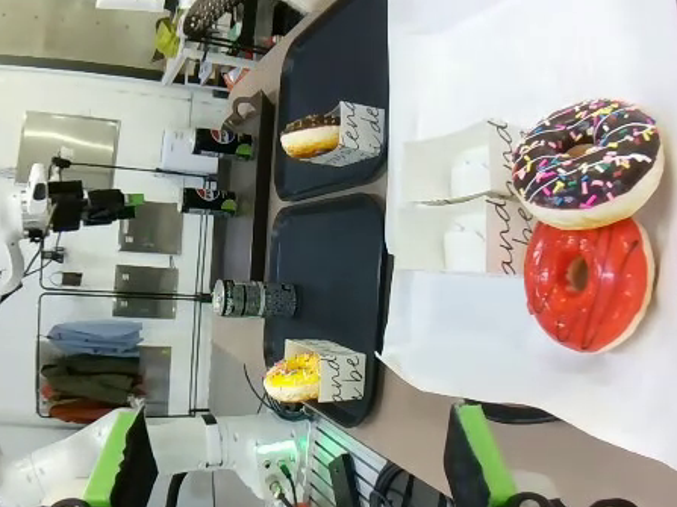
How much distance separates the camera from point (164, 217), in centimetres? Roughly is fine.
~460 centimetres
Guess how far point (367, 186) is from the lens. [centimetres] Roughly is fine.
~62 centimetres
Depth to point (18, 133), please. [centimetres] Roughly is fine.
~400 centimetres
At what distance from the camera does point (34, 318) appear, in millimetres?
~4132 millimetres
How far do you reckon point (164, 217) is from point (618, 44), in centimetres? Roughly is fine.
~462 centimetres
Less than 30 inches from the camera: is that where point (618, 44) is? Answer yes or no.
yes
